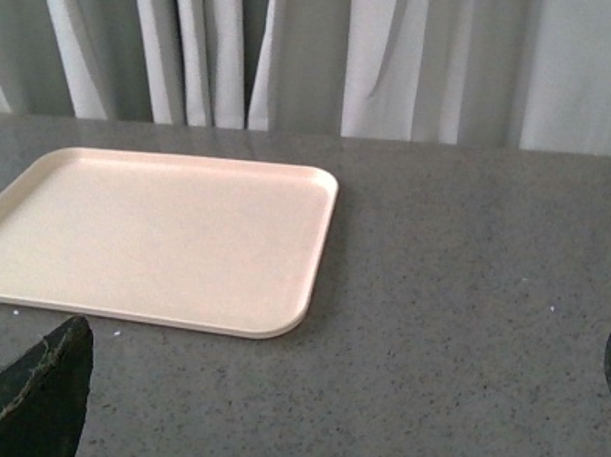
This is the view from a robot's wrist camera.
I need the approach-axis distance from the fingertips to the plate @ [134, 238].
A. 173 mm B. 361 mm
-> B
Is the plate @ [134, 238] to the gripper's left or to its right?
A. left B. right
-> A
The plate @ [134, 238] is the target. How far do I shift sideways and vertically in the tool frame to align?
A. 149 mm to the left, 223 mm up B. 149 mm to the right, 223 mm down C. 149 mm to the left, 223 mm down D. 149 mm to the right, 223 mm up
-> C
